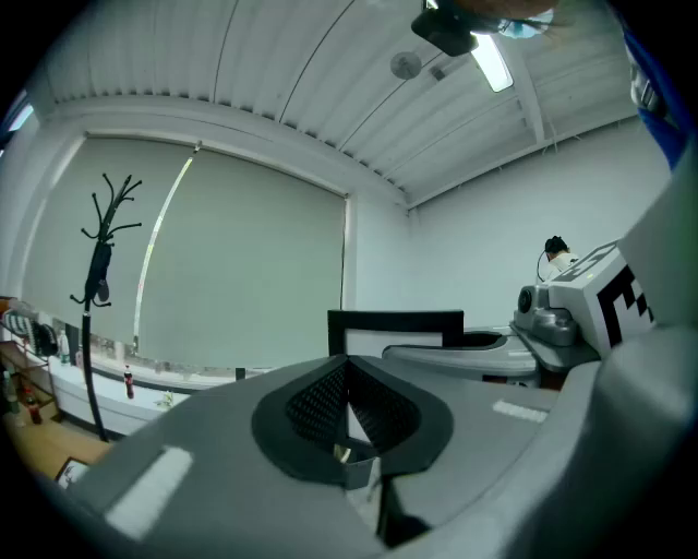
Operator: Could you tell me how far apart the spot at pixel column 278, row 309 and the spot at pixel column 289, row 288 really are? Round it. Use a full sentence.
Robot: distance from the spot at pixel column 278, row 309 to the spot at pixel column 289, row 288 is roughly 0.2 metres
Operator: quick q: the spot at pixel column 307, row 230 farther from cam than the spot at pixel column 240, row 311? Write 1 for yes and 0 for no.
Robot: 1
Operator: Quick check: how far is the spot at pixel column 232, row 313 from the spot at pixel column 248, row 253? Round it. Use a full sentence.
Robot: The direct distance between the spot at pixel column 232, row 313 and the spot at pixel column 248, row 253 works out to 0.5 metres.
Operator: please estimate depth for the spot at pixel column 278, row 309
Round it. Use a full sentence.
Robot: The z-distance from the camera to the spot at pixel column 278, row 309 is 1.3 metres.
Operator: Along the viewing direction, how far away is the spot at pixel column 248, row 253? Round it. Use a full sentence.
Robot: Relative to the camera, the spot at pixel column 248, row 253 sits at a depth of 1.3 metres.
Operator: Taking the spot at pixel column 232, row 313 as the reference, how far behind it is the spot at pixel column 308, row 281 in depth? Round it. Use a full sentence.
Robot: Along the optical axis, the spot at pixel column 308, row 281 is offset behind the spot at pixel column 232, row 313 by 0.4 metres.
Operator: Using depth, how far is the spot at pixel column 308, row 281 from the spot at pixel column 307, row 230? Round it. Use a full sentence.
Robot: Taking depth into account, the spot at pixel column 308, row 281 and the spot at pixel column 307, row 230 are 0.5 metres apart.
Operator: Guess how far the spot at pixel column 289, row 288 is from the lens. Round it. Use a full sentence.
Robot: Along the camera's viewing axis, the spot at pixel column 289, row 288 is 1.4 metres out.
